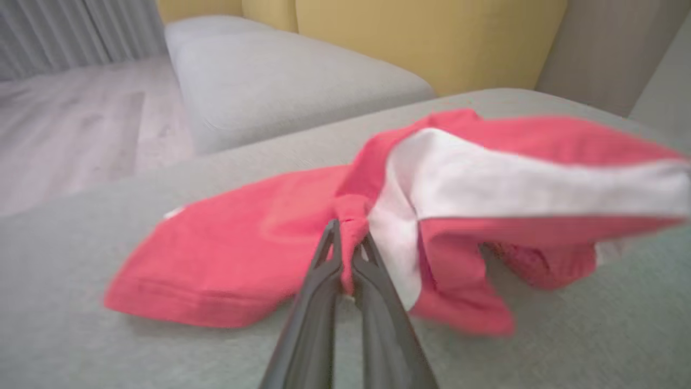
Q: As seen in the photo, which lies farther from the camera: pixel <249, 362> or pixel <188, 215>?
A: Pixel <188, 215>
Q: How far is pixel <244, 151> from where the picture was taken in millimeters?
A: 321 mm
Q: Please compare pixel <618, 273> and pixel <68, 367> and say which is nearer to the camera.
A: Pixel <68, 367>
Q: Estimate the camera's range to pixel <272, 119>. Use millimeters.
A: 490 mm
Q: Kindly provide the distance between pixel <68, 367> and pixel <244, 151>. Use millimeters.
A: 246 mm
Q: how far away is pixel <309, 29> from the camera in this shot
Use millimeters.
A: 1251 mm
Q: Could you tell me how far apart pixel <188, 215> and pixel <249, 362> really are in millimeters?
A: 106 mm
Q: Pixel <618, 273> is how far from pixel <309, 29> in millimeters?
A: 1446 mm
